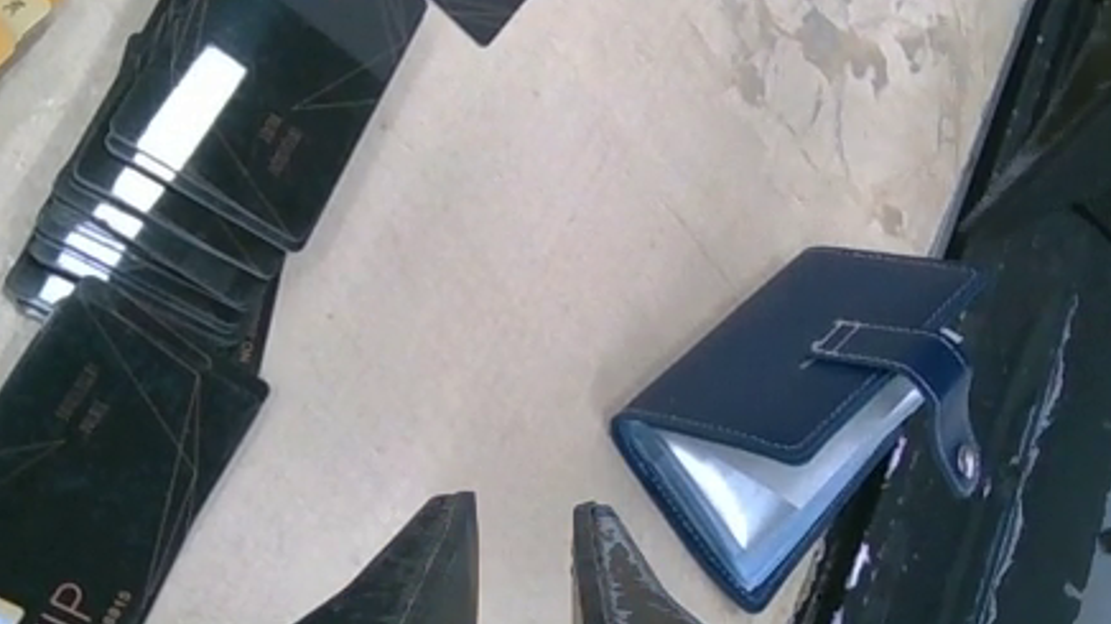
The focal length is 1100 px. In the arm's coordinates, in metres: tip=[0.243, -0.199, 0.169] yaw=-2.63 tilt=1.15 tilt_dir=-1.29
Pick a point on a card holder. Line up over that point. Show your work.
Card holder: pixel (755, 436)
Going straight down, the gripper lands at: (250, 570)
Gap right in the image ~ 0.124 m
Gap up in the image ~ 0.038 m
Image right, in the arm's axes = (cos(yaw), sin(yaw)) = (cos(-2.63), sin(-2.63)) = (-0.872, -0.490)
Image up, in the arm's axes = (-sin(yaw), cos(yaw)) = (0.490, -0.872)
Move = gap right * image right + gap up * image up = 0.124 * (-0.872, -0.490) + 0.038 * (0.490, -0.872) = (-0.090, -0.094) m
Goal = tip + move = (0.243, -0.199) + (-0.090, -0.094) = (0.153, -0.293) m
Distance to move = sqrt((-0.090)**2 + (-0.094)**2) = 0.130 m
Lined up already (within 0.02 m)? 0.130 >= 0.02, so no
